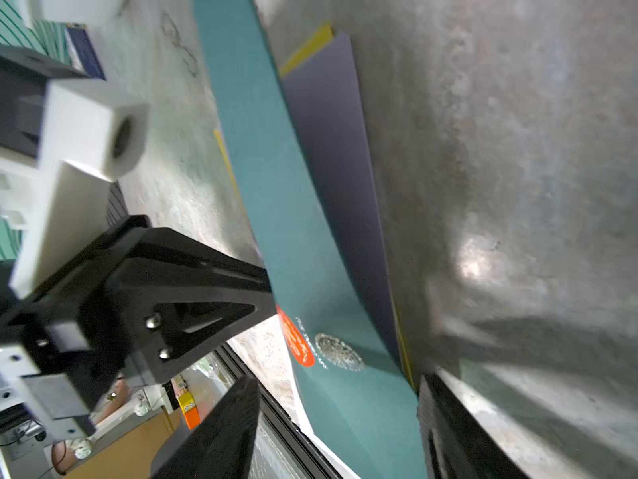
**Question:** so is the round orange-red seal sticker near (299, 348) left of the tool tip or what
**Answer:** yes

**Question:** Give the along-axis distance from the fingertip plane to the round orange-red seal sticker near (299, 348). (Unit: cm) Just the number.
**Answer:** 3.0

